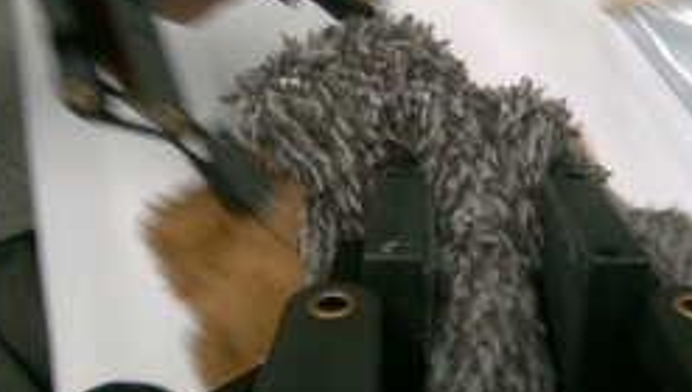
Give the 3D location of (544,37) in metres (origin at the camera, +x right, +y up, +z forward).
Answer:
(0.106, 0.085, 0.312)

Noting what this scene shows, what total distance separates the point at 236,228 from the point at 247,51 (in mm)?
184

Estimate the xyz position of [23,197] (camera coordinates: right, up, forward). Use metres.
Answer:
(-0.562, 0.000, 1.147)

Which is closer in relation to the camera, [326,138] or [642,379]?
[642,379]

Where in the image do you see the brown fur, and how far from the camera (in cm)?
[225,275], 16.0 cm

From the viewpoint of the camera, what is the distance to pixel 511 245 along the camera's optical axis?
0.08 meters

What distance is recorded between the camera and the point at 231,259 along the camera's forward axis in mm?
162

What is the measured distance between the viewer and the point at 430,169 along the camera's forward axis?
9.2 centimetres

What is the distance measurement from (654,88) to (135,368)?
0.27 m

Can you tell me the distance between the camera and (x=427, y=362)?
75 millimetres

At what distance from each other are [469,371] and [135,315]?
215 millimetres

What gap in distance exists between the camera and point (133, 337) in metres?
0.26

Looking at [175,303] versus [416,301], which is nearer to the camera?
[416,301]

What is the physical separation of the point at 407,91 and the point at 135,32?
96mm

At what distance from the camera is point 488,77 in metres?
0.30

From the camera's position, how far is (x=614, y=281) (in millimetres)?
67

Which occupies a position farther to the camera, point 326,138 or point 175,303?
point 175,303

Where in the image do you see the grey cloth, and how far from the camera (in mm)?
(444, 121), 94 mm

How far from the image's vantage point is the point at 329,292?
7.1cm
